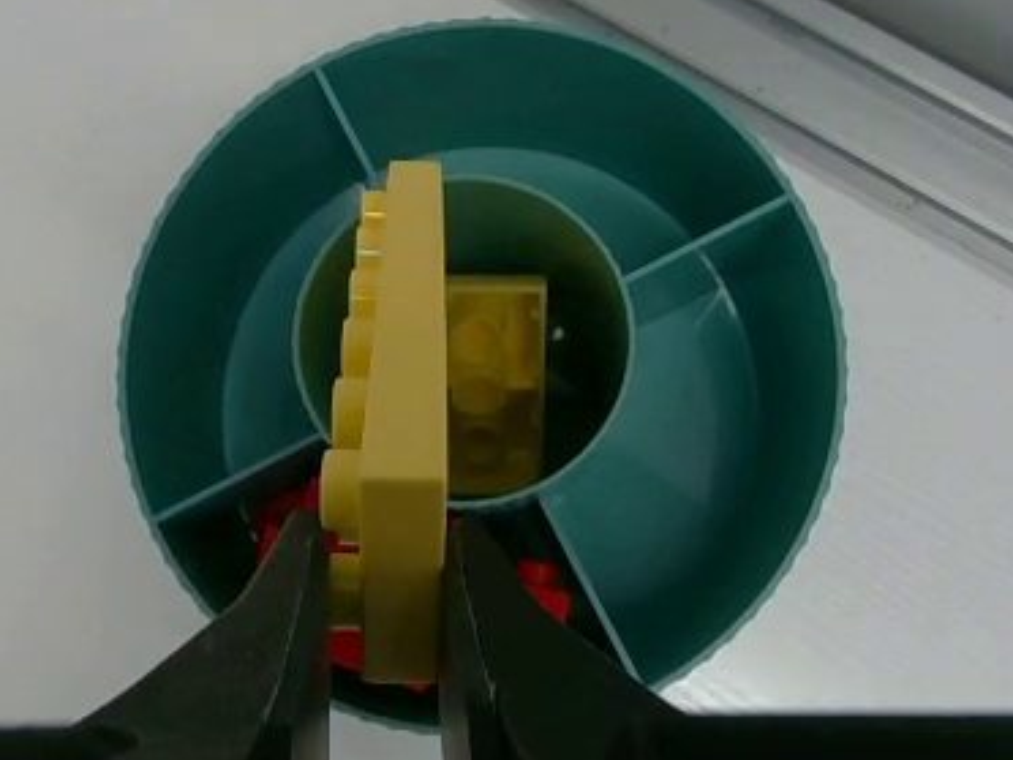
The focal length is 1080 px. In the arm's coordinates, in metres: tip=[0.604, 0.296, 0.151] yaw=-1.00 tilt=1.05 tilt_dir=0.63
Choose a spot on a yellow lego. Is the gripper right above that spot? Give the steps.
Yellow lego: pixel (401, 396)
Going straight down, the gripper lands at: (386, 536)
Error right in the picture ≈ 0.005 m
Error up in the picture ≈ 0.016 m
Picture right, in the arm's axes = (cos(yaw), sin(yaw)) = (cos(-1.00), sin(-1.00)) = (0.540, -0.841)
Picture up, in the arm's axes = (-sin(yaw), cos(yaw)) = (0.841, 0.540)
Move = error right × picture right + error up × picture up = 0.005 × (0.540, -0.841) + 0.016 × (0.841, 0.540) = (0.016, 0.004) m
Goal = tip + move = (0.604, 0.296) + (0.016, 0.004) = (0.620, 0.300) m
Length of the move = √(0.016² + 0.004²) = 0.016 m
Lined up (within 0.02 m)? 0.016 < 0.02, so yes
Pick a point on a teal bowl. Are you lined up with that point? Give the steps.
Teal bowl: pixel (728, 396)
Going straight down, the gripper lands at: (386, 536)
Error right in the picture ≈ 0.074 m
Error up in the picture ≈ 0.041 m
Picture right, in the arm's axes = (cos(yaw), sin(yaw)) = (cos(-1.00), sin(-1.00)) = (0.540, -0.841)
Picture up, in the arm's axes = (-sin(yaw), cos(yaw)) = (0.841, 0.540)
Move = error right × picture right + error up × picture up = 0.074 × (0.540, -0.841) + 0.041 × (0.841, 0.540) = (0.074, -0.040) m
Goal = tip + move = (0.604, 0.296) + (0.074, -0.040) = (0.678, 0.256) m
Length of the move = √(0.074² + (-0.040)²) = 0.084 m
Lined up (within 0.02 m)? 0.084 ≥ 0.02, so no
